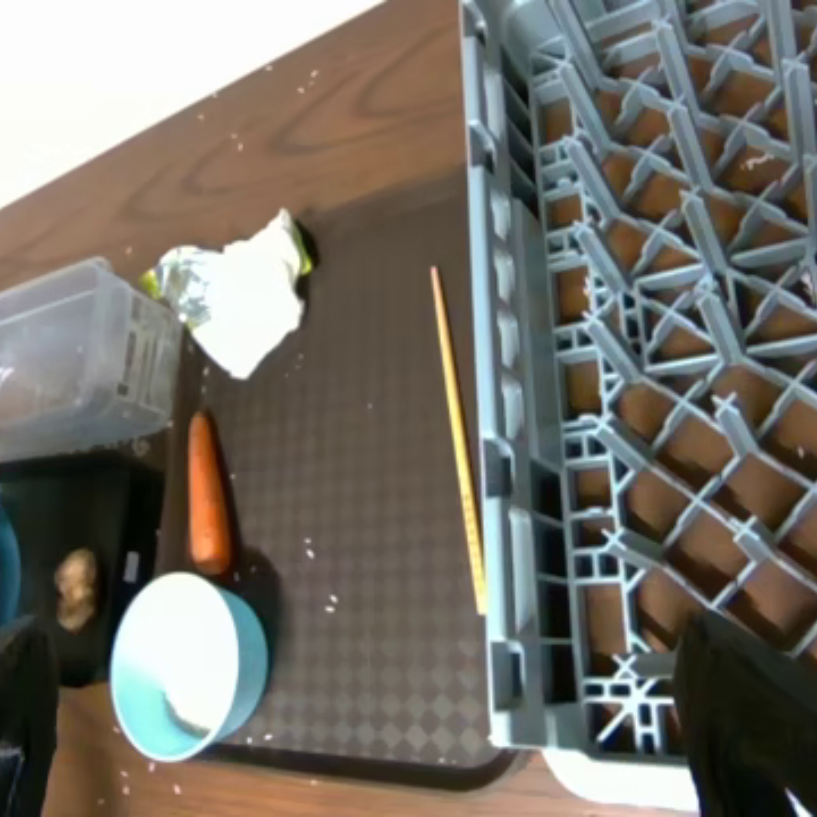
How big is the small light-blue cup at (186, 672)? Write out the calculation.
True size ≈ 12.3 cm
Edge pixels: (158, 758), (215, 586)
Apparent size = √((215 - 158)² + (758 - 586)²) = 181 px
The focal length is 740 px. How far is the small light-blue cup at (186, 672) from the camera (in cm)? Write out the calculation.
Depth = focal length · true size / apparent size = 740 · 12.3 / 181 = 50.3 cm
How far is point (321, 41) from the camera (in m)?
0.68
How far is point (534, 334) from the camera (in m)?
0.42
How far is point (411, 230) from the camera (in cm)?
54.7
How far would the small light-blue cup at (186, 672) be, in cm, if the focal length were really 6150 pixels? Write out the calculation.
Depth = focal length · true size / apparent size = 6150 · 12.3 / 181 = 417.9 cm
